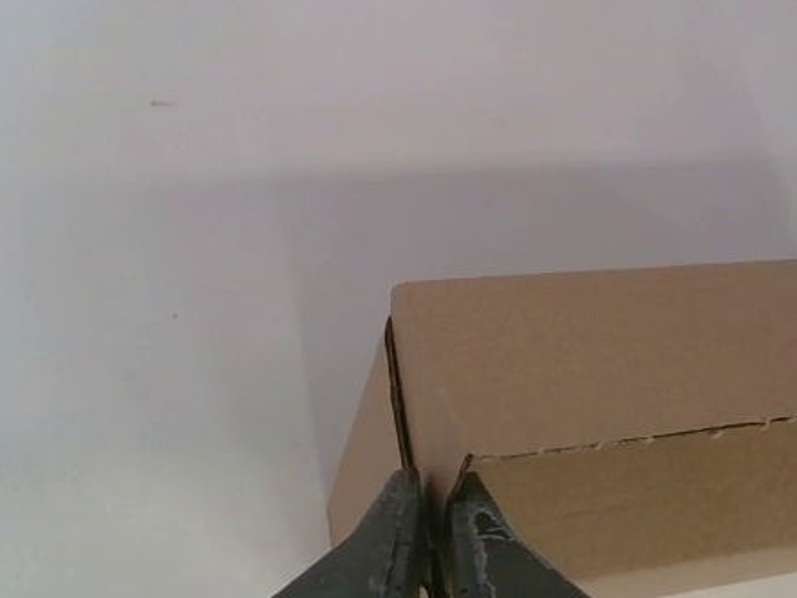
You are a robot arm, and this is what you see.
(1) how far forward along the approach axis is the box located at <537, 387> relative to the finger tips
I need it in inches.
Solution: Roughly 0.5 inches ahead of the tips.
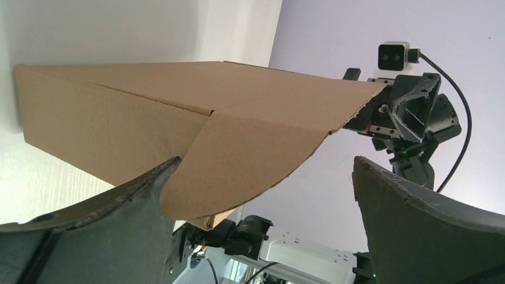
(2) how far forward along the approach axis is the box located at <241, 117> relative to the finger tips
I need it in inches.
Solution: Roughly 0.5 inches ahead of the tips.
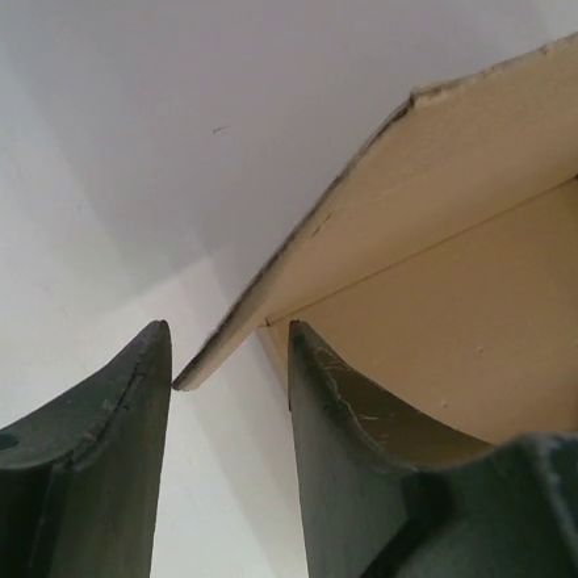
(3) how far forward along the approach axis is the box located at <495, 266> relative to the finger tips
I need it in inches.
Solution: Roughly 6.4 inches ahead of the tips.
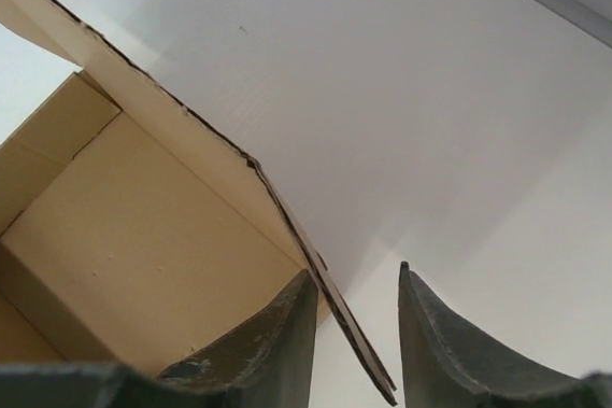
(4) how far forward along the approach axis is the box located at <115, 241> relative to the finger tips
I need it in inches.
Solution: Roughly 5.9 inches ahead of the tips.
